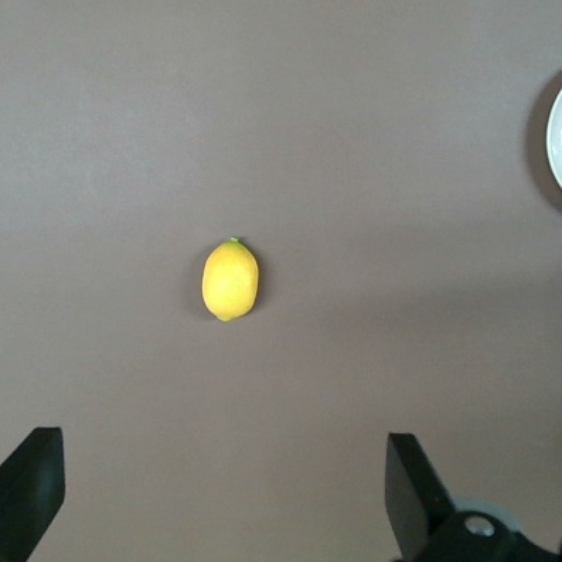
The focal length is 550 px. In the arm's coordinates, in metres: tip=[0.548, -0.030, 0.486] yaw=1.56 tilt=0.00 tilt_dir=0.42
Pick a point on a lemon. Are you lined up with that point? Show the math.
Lemon: at (232, 271)
Where the gripper would land: (251, 273)
Error right in the picture: about -0.021 m
Error up in the picture: about 0.004 m
Picture right, in the arm's axes = (cos(yaw), sin(yaw)) = (cos(1.56), sin(1.56)) = (0.011, 1.000)
Picture up, in the arm's axes = (-sin(yaw), cos(yaw)) = (-1.000, 0.011)
Move = error right * picture right + error up * picture up = -0.021 * (0.011, 1.000) + 0.004 * (-1.000, 0.011) = (-0.004, -0.021) m
New position = tip + move = (0.548, -0.030) + (-0.004, -0.021) = (0.544, -0.051) m
Distance to move = sqrt((-0.004)^2 + (-0.021)^2) = 0.021 m
Lined up (within 0.02 m)? 0.021 >= 0.02, so no
